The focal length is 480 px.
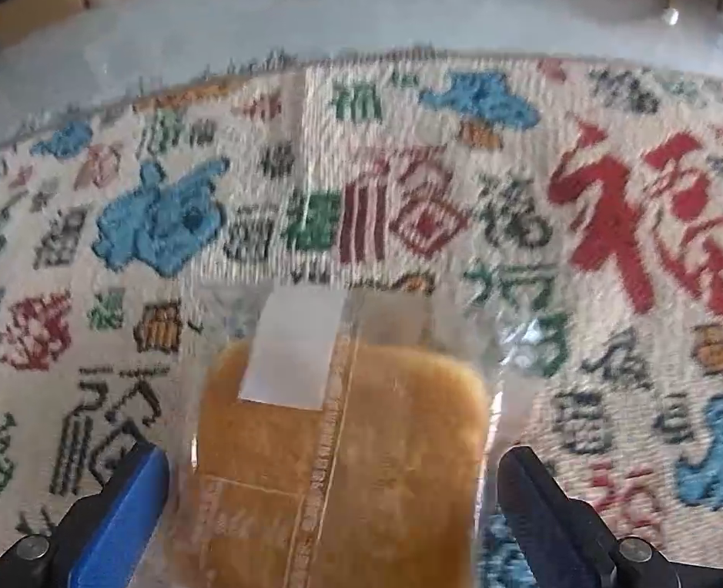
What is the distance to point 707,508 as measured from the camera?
0.392 ft

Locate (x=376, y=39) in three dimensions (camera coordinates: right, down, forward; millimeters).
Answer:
(51, -724, 1221)

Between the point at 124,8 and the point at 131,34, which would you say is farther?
the point at 124,8

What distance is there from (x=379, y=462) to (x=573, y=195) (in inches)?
5.83

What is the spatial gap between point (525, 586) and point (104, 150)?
11.53 inches

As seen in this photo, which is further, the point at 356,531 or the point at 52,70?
the point at 52,70

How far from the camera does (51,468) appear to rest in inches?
5.82

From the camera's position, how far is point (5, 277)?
0.659 ft

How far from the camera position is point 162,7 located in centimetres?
159.0

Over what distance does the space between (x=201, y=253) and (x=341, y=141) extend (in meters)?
0.084

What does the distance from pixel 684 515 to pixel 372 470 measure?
0.372 ft

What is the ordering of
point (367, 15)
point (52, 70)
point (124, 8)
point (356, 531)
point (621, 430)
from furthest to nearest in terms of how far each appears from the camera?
point (124, 8), point (52, 70), point (367, 15), point (621, 430), point (356, 531)

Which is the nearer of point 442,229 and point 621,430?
point 621,430

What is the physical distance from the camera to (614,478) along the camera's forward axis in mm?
131

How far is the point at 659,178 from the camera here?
0.194 m

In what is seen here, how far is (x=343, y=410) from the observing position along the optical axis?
4.34 inches

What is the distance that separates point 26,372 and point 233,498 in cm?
13.5

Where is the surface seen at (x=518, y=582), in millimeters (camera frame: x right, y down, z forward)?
(49, 85, 118)

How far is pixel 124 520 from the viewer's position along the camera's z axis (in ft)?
0.254

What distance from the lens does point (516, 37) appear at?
116.3 cm

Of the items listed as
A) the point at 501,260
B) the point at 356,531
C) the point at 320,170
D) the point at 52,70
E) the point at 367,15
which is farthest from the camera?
the point at 52,70

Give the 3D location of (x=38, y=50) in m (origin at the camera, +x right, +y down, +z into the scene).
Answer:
(-1.502, -1.196, 1.659)

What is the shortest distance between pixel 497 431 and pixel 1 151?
372mm
